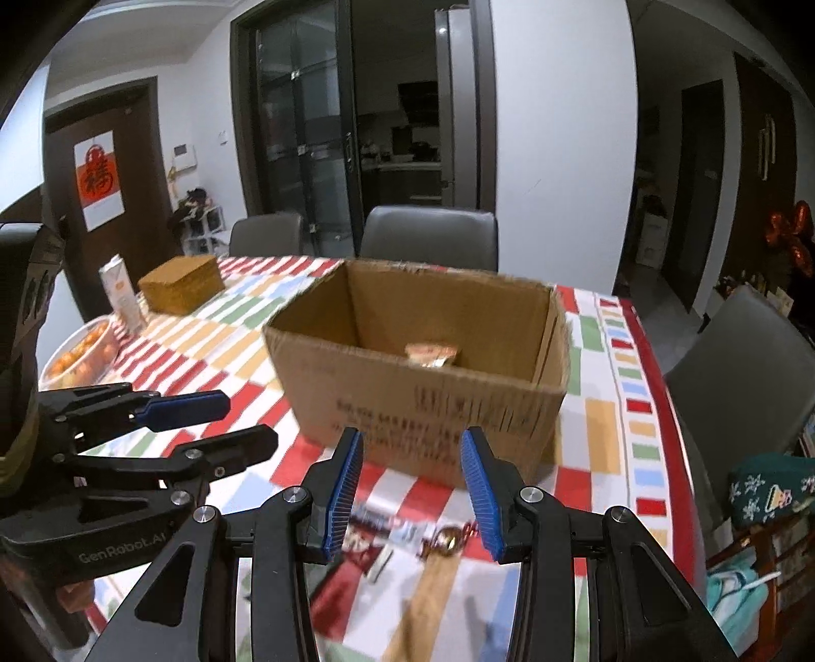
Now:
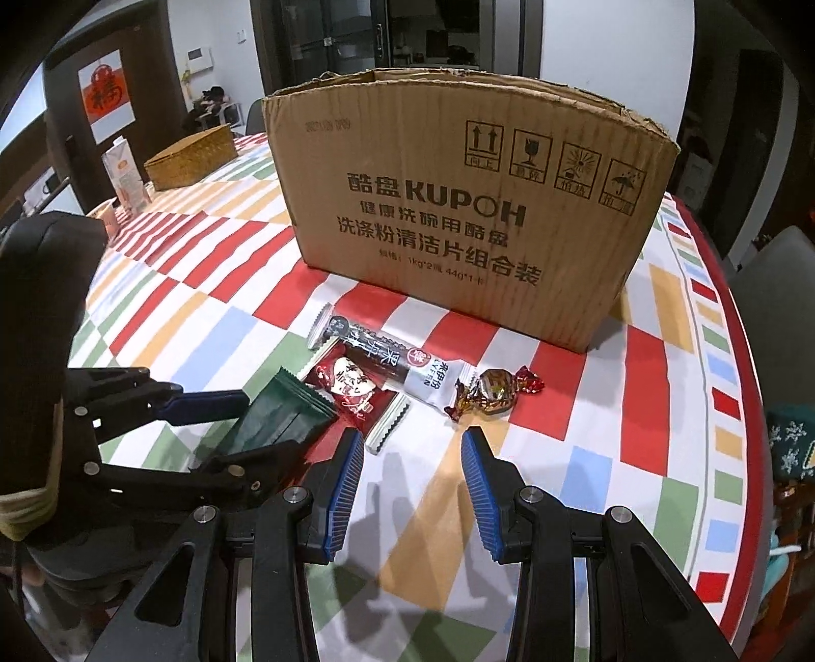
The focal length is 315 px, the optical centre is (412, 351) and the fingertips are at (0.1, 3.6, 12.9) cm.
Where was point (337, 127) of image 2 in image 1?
[325, 371]
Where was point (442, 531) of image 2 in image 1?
[420, 629]
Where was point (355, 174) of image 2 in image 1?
[342, 402]
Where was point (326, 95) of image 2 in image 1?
[315, 350]
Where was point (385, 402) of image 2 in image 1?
[377, 553]
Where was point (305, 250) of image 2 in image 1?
[303, 427]
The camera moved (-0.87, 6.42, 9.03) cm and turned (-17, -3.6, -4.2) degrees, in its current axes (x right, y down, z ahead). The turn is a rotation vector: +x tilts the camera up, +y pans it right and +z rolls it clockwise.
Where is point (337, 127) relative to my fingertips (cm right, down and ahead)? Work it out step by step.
Match in image 1: (325, 371)
Lens distortion: too large to triangulate
Depth by eye ≈ 13.5 cm
Right of the camera ≈ -4.0 cm
Down from the camera ≈ -12.1 cm
From the fingertips = (right, down, depth) − fingertips = (-4.0, -12.1, 13.5) − (0.1, 3.6, 12.9) = (-4.1, -15.7, 0.6) cm
Is that point where the fingertips would close? no
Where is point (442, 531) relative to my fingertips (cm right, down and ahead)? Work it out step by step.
Match in image 1: (420, 629)
Lens distortion: too large to triangulate
Depth by eye ≈ 13.7 cm
Right of the camera ≈ 1.5 cm
Down from the camera ≈ 8.9 cm
From the fingertips = (right, down, depth) − fingertips = (1.5, 8.9, 13.7) − (0.1, 3.6, 12.9) = (1.4, 5.3, 0.8) cm
Is that point where the fingertips would close? no
